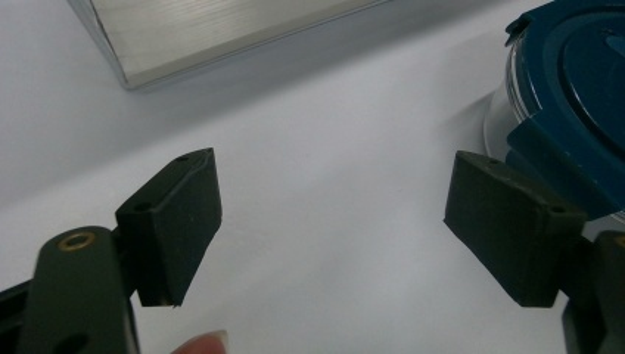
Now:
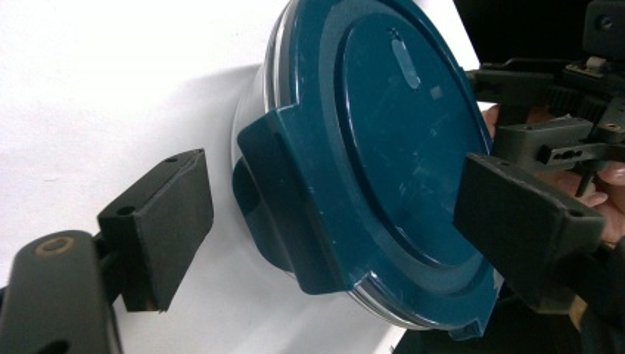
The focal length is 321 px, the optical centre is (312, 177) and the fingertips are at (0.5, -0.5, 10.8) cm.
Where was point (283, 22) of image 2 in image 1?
[514, 63]
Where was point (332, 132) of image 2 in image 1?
[572, 119]
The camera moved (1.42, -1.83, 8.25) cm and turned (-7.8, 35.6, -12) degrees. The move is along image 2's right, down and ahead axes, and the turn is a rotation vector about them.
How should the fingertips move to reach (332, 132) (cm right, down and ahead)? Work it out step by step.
Match in image 1: (572, 119)
Lens distortion: small, but the point shifts too little to triangulate reliably
Depth by eye: about 8.6 cm
Right of the camera = (x - centre x) * depth / focal length = (332 - 312) * 8.6 / 321 = 0.5 cm
Down from the camera = (y - centre y) * depth / focal length = (132 - 177) * 8.6 / 321 = -1.2 cm
From the fingertips = (right, down, depth) - fingertips = (0.5, -1.2, 8.6) - (0.5, -0.5, 10.8) = (0.0, -0.7, -2.2) cm
If I closed now, would that point be between the fingertips? maybe
